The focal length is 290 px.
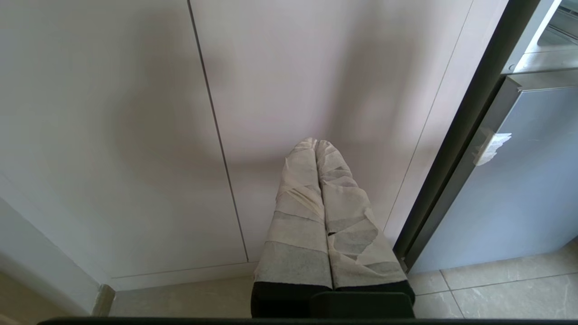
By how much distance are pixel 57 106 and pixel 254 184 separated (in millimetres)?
409

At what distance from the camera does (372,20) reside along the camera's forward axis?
48.5cm

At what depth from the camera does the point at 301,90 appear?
55.9cm

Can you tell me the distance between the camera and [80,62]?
45.7 centimetres

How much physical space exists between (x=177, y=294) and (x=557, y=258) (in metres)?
1.429

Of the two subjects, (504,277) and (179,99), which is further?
(504,277)

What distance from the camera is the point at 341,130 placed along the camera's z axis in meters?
0.643

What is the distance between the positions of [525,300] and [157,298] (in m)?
1.284

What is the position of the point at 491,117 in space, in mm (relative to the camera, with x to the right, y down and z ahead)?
(423, -99, 612)

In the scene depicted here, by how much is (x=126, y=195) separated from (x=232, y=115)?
0.327 m

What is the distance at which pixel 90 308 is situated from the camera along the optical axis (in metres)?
0.865

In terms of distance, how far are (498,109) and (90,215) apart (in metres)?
0.933

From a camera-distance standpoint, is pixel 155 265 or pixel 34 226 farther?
pixel 155 265

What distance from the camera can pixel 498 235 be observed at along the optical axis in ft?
3.093

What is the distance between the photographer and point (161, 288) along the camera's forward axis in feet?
3.330

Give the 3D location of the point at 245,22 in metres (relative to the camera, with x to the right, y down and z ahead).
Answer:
(-0.066, -0.221, 0.456)

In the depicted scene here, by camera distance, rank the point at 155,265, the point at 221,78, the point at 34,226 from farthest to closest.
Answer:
the point at 155,265 > the point at 34,226 > the point at 221,78

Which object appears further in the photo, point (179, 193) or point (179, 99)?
point (179, 193)

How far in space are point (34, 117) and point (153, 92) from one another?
20.8cm

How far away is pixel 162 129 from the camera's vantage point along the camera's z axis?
0.569 meters

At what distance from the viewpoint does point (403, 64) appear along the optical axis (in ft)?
1.813

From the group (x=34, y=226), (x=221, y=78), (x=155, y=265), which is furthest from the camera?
(x=155, y=265)

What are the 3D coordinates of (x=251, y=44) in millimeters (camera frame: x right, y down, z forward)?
(-60, -198, 481)
